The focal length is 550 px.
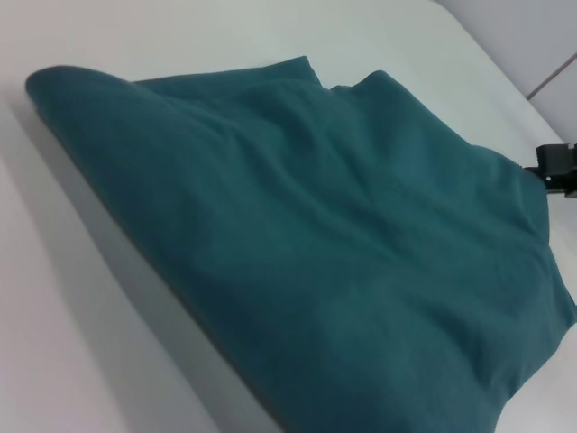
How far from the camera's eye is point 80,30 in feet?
0.956

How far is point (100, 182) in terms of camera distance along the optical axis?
0.214 metres

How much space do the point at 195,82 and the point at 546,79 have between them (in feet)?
2.016

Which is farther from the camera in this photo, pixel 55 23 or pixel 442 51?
pixel 442 51

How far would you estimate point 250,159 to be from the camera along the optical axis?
0.248 metres

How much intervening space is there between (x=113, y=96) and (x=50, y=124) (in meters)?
0.027

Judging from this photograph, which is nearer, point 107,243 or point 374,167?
point 107,243

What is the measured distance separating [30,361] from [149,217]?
63 mm

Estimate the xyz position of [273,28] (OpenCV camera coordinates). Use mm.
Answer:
(-7, -150, 431)

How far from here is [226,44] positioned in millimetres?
372

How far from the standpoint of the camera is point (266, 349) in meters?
0.200

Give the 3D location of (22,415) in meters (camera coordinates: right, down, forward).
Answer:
(-0.078, 0.058, 0.165)

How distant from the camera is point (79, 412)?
0.576ft

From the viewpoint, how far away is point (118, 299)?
0.207 m

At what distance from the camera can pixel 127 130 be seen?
216 mm

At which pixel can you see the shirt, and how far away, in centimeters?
[315, 243], 24.0 centimeters

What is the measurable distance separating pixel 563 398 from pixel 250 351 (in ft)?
0.825
